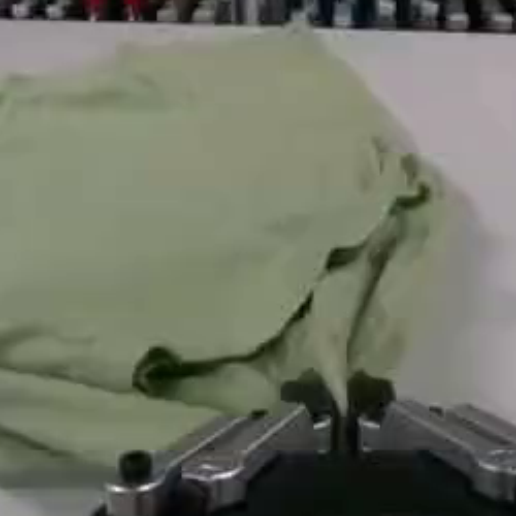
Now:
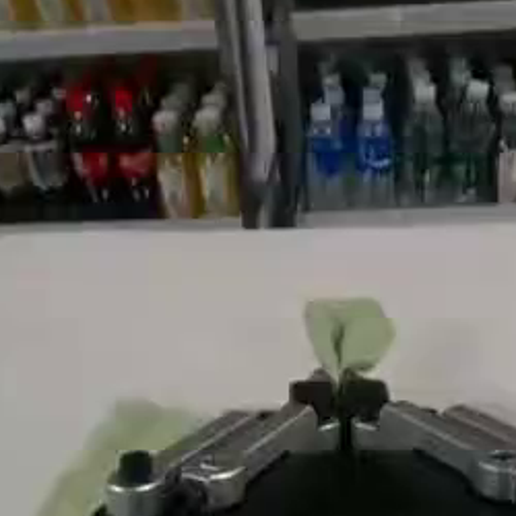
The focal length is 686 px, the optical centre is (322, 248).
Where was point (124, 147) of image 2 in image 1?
hidden
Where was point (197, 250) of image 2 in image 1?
[198, 34]
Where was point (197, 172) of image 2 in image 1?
hidden
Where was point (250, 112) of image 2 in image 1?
[240, 11]
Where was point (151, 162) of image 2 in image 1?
hidden
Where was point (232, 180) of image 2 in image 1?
hidden
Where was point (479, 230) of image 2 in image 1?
[374, 34]
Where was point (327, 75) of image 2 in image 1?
out of view
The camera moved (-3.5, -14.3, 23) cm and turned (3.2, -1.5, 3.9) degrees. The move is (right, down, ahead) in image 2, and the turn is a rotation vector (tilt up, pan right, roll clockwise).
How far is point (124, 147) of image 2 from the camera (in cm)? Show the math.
Same point in image 1: hidden, so can't triangulate
Depth ≈ 112.8 cm
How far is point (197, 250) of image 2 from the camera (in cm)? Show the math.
Same point in image 1: (198, 34)
Lens distortion: small
Corrected for the turn = (198, 34) rotated by (-3.2, 1.5, -3.9) degrees = (206, 84)
Disparity in y = 84 − 250 = -166 px
Pixels from centre = 84 − 248 = -164 px
Depth = (focal length × move down − pixels from centre × move ahead) / disparity = (686 × (-14.3) − (-164) × 23) / (-166) = (-9809.8 − (-3772)) / (-166) = -6037.8 / (-166) = 36.4 cm
